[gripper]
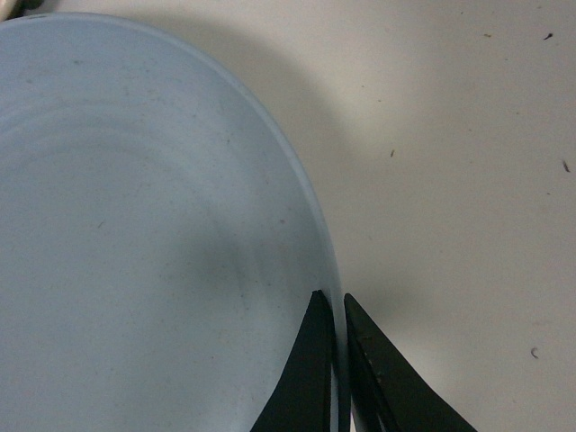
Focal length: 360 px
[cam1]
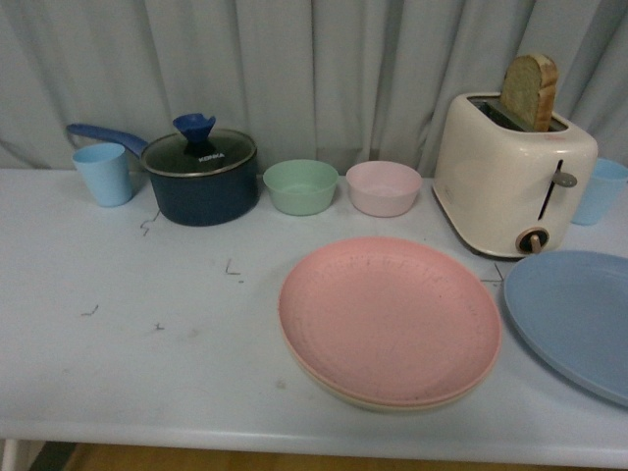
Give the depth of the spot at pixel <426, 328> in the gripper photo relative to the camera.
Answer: 126 millimetres
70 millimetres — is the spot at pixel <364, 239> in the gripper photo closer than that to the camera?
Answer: no
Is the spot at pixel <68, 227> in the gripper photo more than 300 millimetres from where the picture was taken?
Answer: no
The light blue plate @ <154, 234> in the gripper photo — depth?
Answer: 123 millimetres
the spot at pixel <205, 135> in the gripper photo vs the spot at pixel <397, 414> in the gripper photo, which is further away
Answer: the spot at pixel <205, 135> in the gripper photo
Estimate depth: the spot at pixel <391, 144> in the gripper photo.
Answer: 131 millimetres
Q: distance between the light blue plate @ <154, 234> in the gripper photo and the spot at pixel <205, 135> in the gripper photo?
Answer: 38 millimetres
